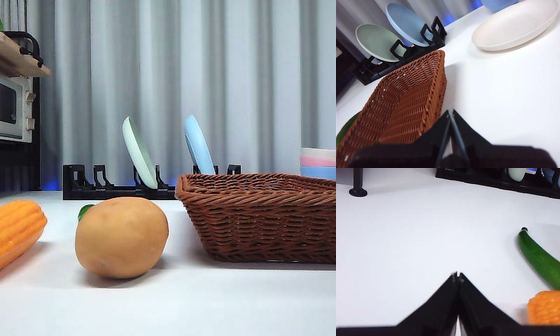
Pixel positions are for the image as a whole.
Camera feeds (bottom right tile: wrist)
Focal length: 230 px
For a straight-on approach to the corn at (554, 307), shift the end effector 89 millimetres to the right and 68 millimetres down.
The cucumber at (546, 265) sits 222 millimetres from the gripper's fingertips.
